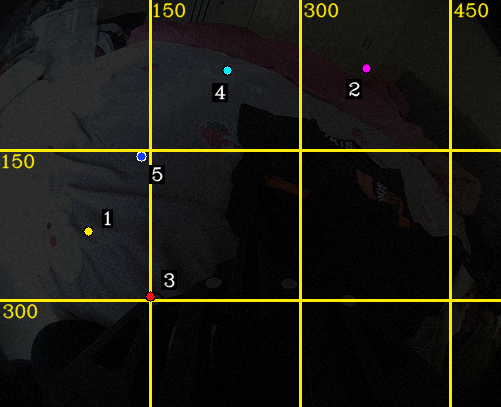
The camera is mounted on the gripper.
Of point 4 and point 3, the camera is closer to point 3.
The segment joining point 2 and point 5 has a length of 319.3 cm.
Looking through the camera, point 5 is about 19.4 cm away.
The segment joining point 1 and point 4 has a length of 48.8 cm.
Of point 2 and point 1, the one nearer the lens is point 1.
